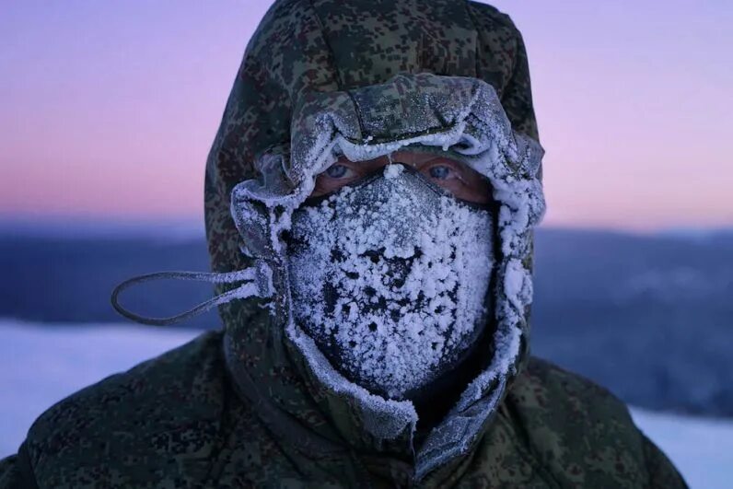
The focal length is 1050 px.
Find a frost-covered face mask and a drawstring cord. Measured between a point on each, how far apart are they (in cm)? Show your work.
Frost-covered face mask: pixel (391, 280), depth ≈ 63.1 cm
Drawstring cord: pixel (242, 291), depth ≈ 64.5 cm
Offset in the image plane ≈ 9.2 cm
Depth offset = 64.5 - 63.1 = 1.4 cm
Total distance = sqrt(offset in the image plane^2 + depth offset^2) = sqrt(9.2^2 + 1.4^2) = 9.3 cm
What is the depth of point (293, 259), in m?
0.649
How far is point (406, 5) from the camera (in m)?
0.673
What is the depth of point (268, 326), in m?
0.654
